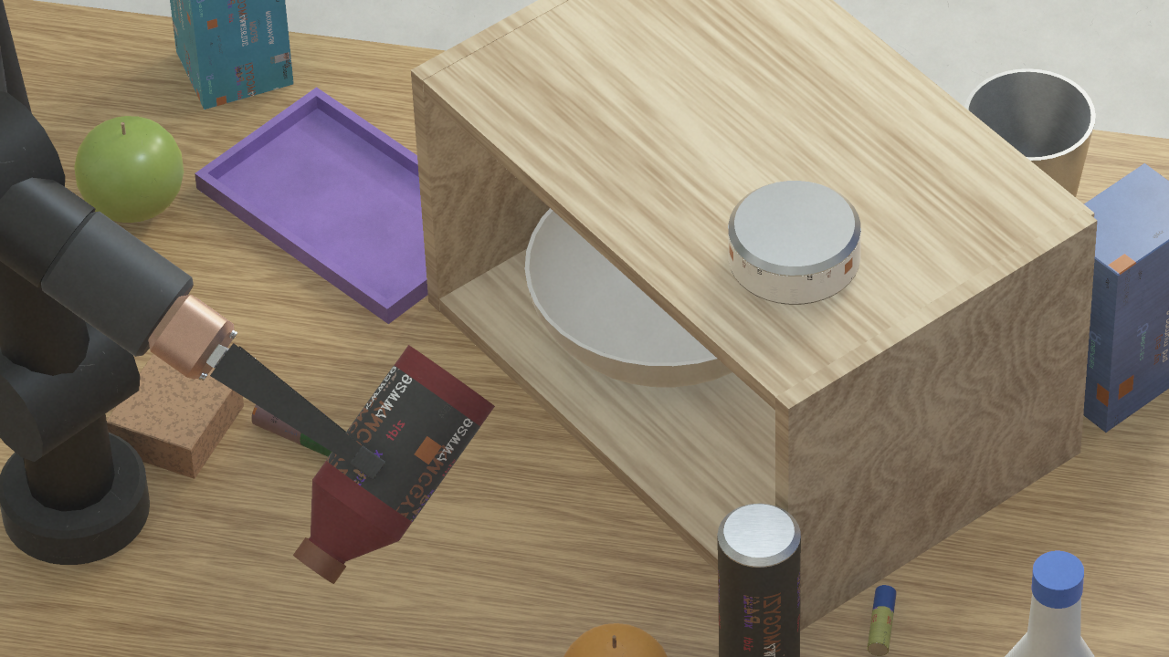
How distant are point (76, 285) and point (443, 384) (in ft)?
0.735

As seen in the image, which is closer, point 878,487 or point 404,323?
point 878,487

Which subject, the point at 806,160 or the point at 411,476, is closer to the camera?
the point at 411,476

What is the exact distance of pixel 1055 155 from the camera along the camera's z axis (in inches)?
128.25

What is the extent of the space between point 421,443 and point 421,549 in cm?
40.8

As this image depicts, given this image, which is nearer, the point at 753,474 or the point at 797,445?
the point at 797,445

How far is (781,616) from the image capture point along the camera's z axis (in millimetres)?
3024

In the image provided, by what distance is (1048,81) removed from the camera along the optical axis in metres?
3.317

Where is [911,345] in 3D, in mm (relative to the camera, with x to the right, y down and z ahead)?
(208, 11, 2992)

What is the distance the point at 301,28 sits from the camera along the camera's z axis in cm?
457.7

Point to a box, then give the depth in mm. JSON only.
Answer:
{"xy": [1129, 298], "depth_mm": 3138}

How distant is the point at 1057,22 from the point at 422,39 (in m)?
0.614

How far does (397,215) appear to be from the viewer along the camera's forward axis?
338.3cm

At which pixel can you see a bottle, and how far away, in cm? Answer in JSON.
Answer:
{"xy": [413, 452], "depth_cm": 277.1}

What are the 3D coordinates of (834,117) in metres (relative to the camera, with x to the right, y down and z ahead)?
(0.166, -0.140, 3.121)

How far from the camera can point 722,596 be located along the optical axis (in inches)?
119.13

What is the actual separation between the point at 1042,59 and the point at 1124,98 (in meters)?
0.093

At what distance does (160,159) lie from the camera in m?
3.348

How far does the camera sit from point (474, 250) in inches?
130.10
